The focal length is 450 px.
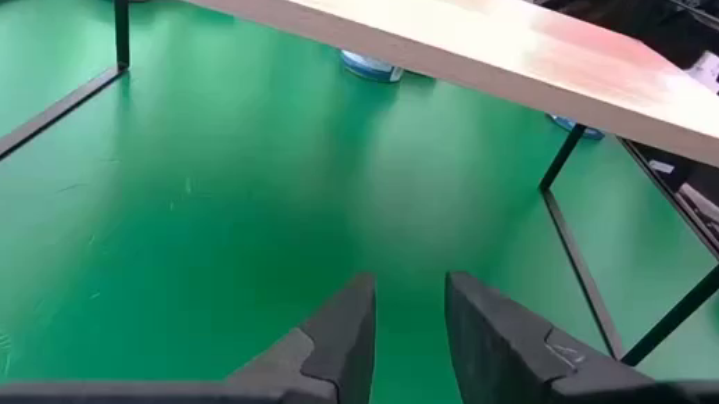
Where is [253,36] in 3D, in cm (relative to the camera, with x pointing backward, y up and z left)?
(-50.5, 18.4, 11.8)

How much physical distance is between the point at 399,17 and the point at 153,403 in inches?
7.38

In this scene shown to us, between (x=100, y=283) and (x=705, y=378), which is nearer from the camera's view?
(x=100, y=283)

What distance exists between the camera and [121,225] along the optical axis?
0.250 meters

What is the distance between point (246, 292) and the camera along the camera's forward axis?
237 mm

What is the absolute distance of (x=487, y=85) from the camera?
7.07 inches

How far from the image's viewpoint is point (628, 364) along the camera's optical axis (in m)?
0.265

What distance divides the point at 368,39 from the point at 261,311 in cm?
14.2

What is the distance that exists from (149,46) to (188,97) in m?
0.097

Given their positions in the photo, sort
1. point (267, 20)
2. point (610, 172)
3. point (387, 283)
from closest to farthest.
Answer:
1. point (267, 20)
2. point (387, 283)
3. point (610, 172)

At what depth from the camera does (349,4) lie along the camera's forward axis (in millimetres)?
186

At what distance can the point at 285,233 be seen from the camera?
27.7 cm

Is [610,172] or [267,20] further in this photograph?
[610,172]

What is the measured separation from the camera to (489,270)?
11.90 inches

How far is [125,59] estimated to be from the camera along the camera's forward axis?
1.264ft

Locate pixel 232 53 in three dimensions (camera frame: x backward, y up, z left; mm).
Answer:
(-457, 150, 128)

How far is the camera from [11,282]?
20.7 centimetres

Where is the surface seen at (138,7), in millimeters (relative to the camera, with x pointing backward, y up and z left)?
(-486, 208, 237)

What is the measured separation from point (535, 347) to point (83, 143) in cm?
31.0

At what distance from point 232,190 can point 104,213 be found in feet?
0.244

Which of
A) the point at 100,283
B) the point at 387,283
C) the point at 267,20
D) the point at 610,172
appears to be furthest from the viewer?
the point at 610,172

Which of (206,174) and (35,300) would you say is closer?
(35,300)

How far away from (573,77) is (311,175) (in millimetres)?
188
